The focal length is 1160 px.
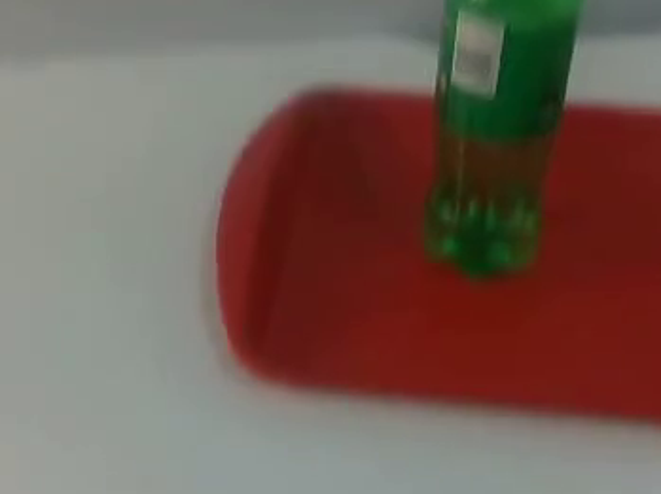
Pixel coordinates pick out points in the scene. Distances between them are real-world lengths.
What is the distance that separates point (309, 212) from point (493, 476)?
0.199 meters

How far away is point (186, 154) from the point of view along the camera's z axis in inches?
27.00

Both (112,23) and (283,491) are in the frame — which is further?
(112,23)

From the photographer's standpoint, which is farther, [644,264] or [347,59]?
[347,59]

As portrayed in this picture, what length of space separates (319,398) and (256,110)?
244mm

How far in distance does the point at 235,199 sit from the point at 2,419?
167 mm

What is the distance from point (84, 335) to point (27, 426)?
6.2 cm

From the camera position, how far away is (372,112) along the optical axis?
71.1 cm

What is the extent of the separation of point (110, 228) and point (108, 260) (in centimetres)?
2.6

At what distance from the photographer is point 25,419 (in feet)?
1.716

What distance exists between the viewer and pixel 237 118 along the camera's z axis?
2.346ft

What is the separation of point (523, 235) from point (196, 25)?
29.4 cm

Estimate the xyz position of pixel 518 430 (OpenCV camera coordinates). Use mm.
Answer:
(86, 84, 527)

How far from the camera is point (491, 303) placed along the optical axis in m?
0.588

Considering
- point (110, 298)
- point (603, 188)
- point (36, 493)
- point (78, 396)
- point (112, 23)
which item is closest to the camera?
point (36, 493)

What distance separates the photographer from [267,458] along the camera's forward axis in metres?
0.510

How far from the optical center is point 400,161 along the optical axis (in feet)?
2.229

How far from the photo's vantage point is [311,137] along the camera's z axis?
2.258 feet

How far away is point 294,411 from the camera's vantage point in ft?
1.745

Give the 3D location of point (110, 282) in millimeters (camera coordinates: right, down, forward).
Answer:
(-113, 18, 596)

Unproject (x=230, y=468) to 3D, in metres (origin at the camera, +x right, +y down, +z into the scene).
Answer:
(-0.044, 0.097, 0.504)

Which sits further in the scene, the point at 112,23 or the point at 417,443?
the point at 112,23

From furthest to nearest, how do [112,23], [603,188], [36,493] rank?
[112,23] > [603,188] > [36,493]
